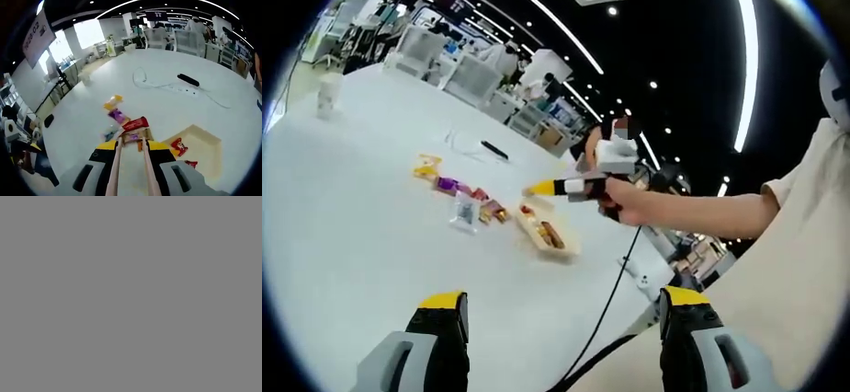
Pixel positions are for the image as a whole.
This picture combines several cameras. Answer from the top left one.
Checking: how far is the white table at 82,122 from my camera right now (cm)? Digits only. 30.3
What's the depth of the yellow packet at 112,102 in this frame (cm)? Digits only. 31.7
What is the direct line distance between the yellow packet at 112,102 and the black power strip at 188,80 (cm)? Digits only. 34.8
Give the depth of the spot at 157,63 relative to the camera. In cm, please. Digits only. 52.2
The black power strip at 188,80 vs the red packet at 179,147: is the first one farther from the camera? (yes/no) Yes
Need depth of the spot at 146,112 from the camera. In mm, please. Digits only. 282
